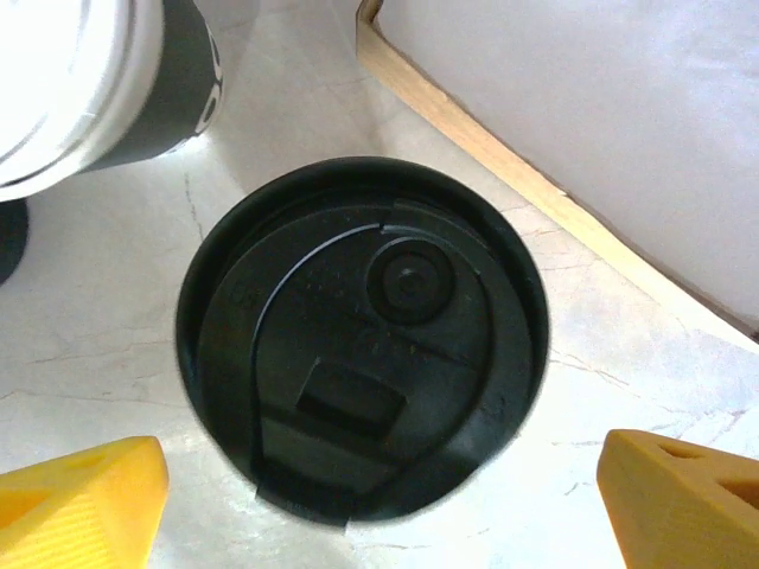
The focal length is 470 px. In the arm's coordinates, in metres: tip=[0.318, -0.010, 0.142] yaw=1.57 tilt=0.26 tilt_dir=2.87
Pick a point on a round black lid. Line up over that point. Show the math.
Round black lid: pixel (362, 357)
Where the gripper would land: (378, 437)
Offset right in the image ≈ -0.003 m
Offset up in the image ≈ 0.019 m
Image right, in the arm's axes = (cos(yaw), sin(yaw)) = (cos(1.57), sin(1.57)) = (0.001, 1.000)
Image up, in the arm's axes = (-sin(yaw), cos(yaw)) = (-1.000, 0.001)
Move = offset right * image right + offset up * image up = -0.003 * (0.001, 1.000) + 0.019 * (-1.000, 0.001) = (-0.019, -0.003) m
Goal = tip + move = (0.318, -0.010) + (-0.019, -0.003) = (0.299, -0.013) m
Distance to move = sqrt((-0.019)^2 + (-0.003)^2) = 0.019 m
Already lined up (within 0.02 m)? 0.019 < 0.02, so yes
